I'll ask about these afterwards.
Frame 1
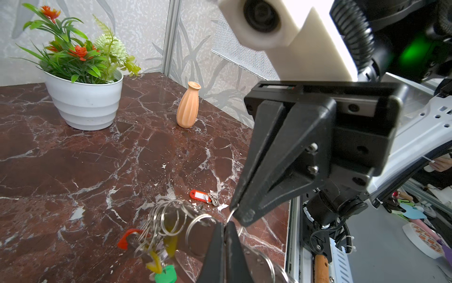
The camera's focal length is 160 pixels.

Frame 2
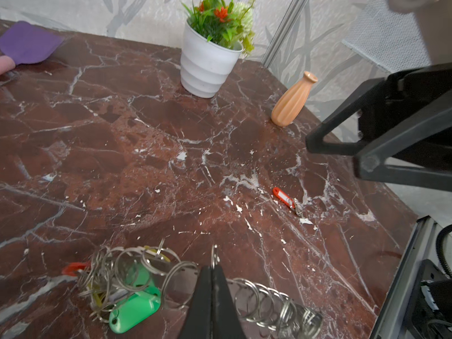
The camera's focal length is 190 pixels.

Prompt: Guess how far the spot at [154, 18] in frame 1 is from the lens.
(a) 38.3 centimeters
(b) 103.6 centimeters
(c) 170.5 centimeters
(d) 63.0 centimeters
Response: (d) 63.0 centimeters

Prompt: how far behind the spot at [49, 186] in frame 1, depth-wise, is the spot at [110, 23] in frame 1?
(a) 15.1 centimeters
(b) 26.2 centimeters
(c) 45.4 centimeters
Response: (b) 26.2 centimeters

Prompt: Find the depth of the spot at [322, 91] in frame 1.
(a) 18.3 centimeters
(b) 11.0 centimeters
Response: (b) 11.0 centimeters

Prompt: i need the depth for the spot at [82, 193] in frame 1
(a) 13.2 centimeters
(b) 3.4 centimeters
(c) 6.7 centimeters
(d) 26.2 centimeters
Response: (d) 26.2 centimeters

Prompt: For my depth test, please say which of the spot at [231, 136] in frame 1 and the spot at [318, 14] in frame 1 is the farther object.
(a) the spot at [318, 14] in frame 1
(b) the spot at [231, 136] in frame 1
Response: (b) the spot at [231, 136] in frame 1

